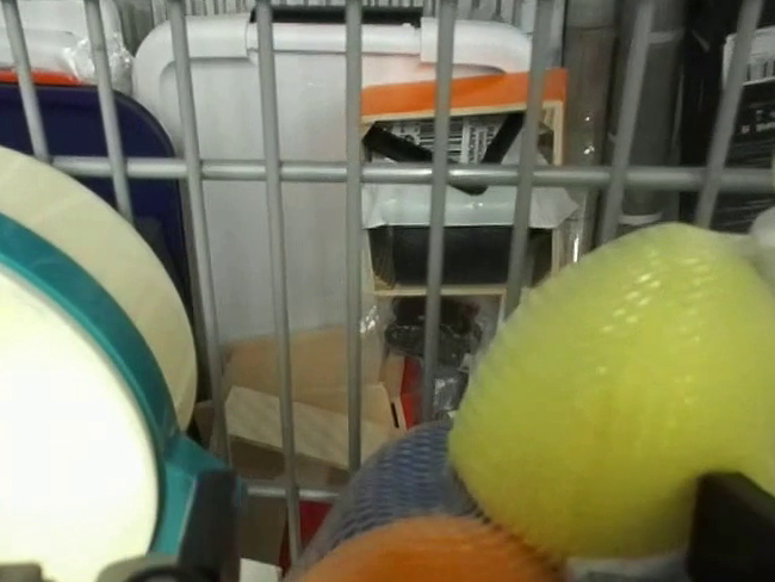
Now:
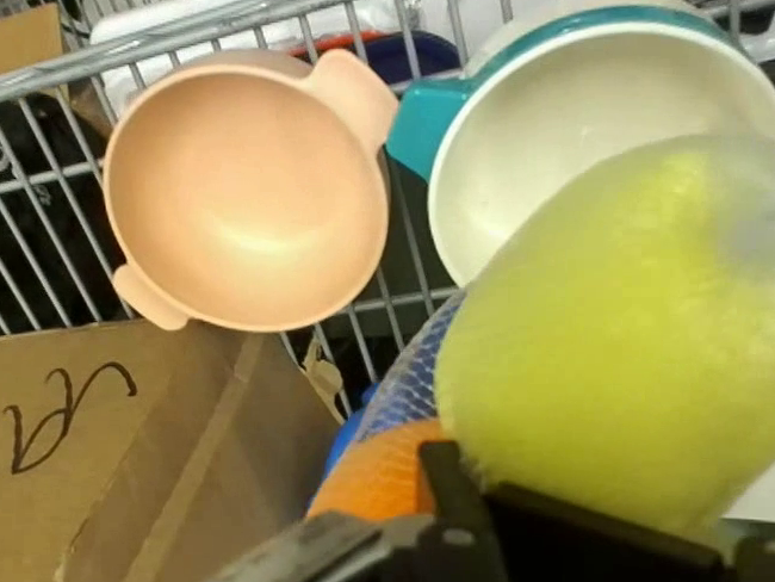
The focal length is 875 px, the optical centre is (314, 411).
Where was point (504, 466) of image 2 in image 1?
moved
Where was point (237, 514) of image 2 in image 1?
out of view
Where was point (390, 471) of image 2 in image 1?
moved
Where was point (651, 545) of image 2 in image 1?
on the gripper
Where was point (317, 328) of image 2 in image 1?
out of view
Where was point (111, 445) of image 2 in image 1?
out of view
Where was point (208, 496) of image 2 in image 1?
out of view
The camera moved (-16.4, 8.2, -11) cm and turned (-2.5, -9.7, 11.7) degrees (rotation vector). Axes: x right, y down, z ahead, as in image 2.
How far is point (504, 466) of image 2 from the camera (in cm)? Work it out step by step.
Same point in image 1: it moved, so can't triangulate
Depth ≈ 15.2 cm
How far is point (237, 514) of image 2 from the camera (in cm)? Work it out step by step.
Same point in image 1: out of view, so can't triangulate
Depth ≈ 39.0 cm
